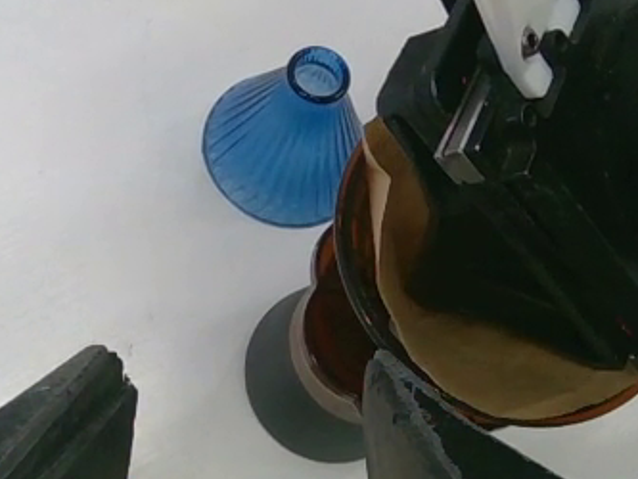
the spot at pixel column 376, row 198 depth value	22.1 centimetres
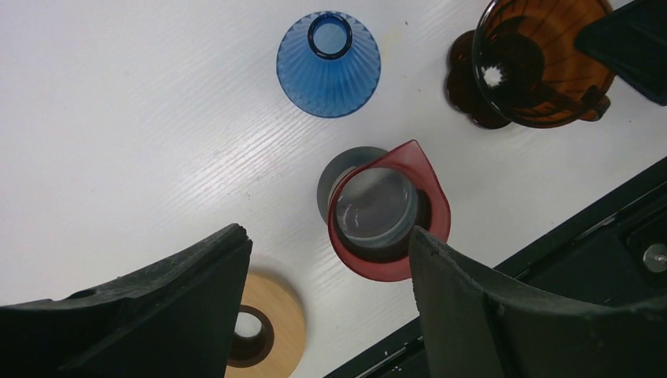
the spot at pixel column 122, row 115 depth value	31.0 centimetres
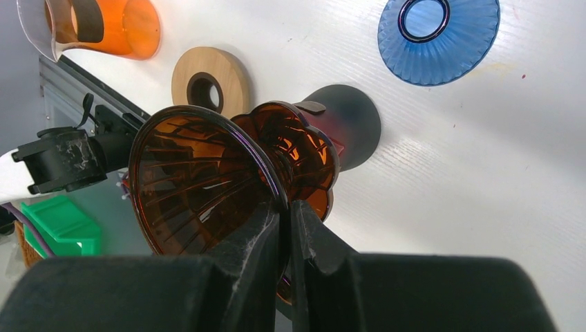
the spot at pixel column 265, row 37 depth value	33.8 centimetres
